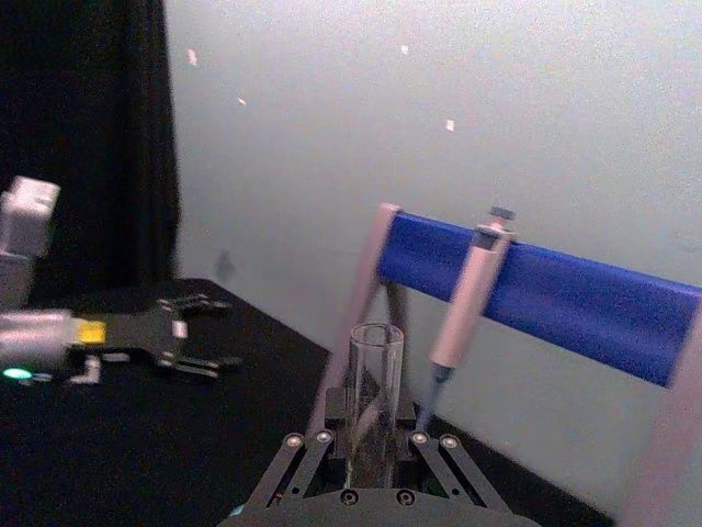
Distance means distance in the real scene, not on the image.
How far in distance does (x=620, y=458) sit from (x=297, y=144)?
580 millimetres

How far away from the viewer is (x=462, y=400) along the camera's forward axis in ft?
1.76

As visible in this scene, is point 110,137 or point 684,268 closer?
point 684,268

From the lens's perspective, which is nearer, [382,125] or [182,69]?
[382,125]

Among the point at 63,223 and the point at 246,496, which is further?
the point at 63,223

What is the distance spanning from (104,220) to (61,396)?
54.3cm

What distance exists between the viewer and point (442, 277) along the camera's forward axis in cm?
39.3

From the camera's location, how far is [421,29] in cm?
50.6

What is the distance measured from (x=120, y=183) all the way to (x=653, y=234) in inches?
38.35

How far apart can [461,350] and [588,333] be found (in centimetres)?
9.5

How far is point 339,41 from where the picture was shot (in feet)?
1.95

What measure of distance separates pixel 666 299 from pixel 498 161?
0.23 metres

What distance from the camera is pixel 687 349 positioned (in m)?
0.27

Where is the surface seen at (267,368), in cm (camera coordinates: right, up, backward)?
(-11.8, -15.1, -62.3)

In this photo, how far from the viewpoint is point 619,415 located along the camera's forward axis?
41.8 centimetres

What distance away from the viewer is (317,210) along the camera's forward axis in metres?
0.68

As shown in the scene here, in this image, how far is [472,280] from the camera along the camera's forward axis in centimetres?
34.2

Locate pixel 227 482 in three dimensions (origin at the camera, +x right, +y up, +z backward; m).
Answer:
(-0.118, -0.212, -0.417)

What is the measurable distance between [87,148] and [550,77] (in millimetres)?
872

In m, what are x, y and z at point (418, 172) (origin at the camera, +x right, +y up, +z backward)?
(0.087, 0.114, -0.541)

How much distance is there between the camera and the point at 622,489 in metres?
0.42

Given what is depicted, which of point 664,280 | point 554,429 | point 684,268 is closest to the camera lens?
point 664,280

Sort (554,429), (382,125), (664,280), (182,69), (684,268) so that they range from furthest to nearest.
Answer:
(182,69) > (382,125) > (554,429) > (684,268) > (664,280)
